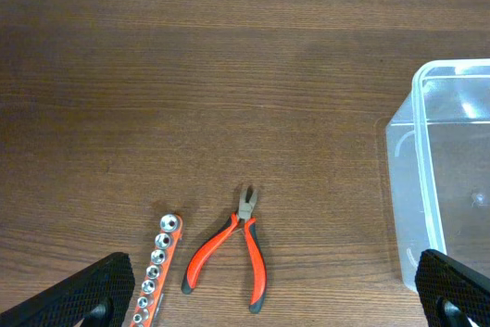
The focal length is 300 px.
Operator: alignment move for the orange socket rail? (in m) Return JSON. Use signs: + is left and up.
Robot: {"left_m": 0.109, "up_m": -0.150}
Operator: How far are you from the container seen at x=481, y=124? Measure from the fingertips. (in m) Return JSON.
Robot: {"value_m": 0.314}
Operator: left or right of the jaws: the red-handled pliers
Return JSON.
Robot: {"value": "left"}
